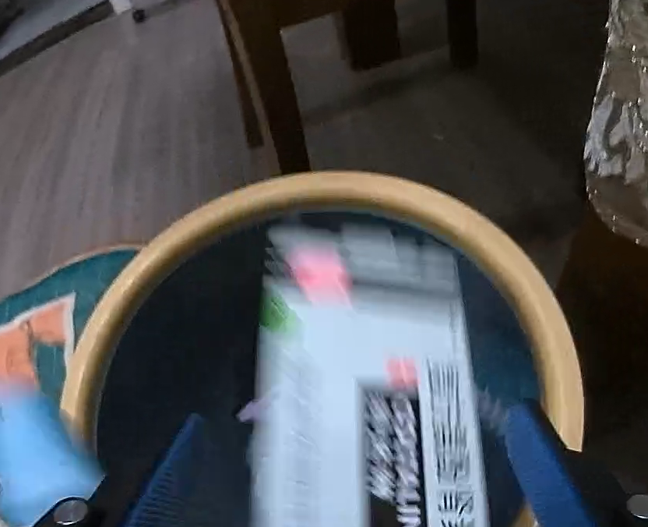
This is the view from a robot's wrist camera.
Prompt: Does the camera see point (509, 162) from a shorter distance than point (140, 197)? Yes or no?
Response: yes

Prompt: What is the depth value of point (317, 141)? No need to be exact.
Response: 709 mm

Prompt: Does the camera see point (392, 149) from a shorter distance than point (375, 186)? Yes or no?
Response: no

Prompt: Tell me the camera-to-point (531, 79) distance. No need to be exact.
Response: 709 mm

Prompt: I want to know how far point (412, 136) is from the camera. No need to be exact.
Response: 676 mm

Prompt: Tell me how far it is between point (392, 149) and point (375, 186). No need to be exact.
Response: 427 mm

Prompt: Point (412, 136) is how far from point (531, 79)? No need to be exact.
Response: 252 mm

